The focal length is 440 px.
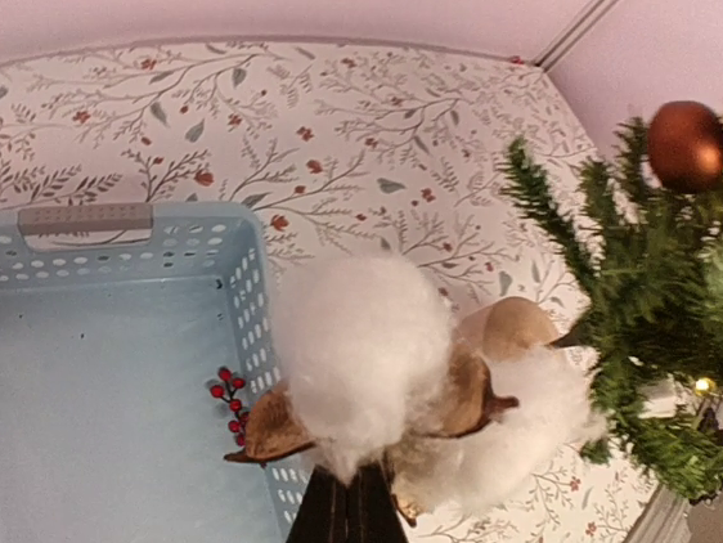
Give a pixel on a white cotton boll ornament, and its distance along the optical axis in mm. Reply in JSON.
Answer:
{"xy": [368, 348], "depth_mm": 97}

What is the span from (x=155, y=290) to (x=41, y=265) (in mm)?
84

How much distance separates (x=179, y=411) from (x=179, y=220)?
0.13 meters

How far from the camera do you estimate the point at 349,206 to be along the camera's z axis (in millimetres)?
400

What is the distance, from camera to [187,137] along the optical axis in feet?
1.15

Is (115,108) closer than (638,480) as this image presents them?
Yes

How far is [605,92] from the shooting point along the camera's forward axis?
2.379ft

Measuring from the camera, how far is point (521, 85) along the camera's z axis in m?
0.69

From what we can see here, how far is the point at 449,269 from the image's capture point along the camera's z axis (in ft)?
1.40

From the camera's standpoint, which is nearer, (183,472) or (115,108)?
(183,472)

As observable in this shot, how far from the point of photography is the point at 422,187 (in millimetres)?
456

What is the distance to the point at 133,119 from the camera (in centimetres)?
33.2

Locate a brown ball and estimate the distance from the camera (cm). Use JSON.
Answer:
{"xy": [686, 144], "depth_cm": 16.1}

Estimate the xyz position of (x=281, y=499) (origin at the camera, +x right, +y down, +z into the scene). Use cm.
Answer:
(-5.1, 14.9, 25.6)

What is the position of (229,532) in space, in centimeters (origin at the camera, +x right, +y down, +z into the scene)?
(-8.5, 17.2, 24.5)

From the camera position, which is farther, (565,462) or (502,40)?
(502,40)

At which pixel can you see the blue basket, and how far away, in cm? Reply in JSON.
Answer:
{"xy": [91, 386], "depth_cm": 24.3}

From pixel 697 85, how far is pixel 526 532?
75.6cm

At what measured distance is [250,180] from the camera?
363 mm

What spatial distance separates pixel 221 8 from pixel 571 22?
67.9cm
